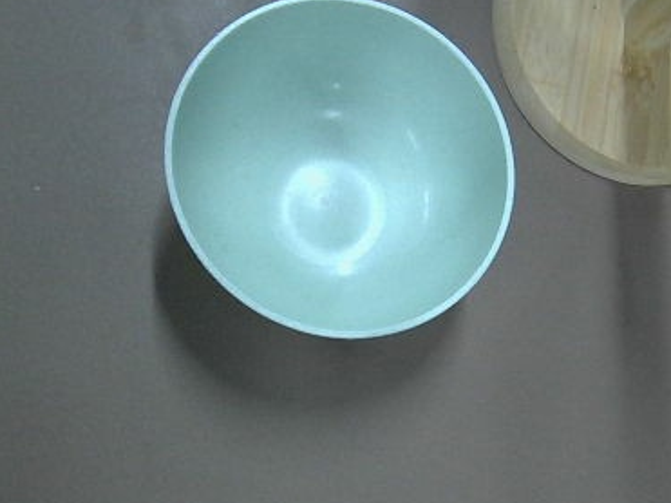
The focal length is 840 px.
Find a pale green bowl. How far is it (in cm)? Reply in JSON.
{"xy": [340, 172], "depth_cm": 36.3}
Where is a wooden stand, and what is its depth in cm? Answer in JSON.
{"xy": [637, 40], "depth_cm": 39.5}
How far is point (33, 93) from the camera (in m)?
0.35
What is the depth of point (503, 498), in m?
0.37
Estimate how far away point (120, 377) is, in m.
0.34
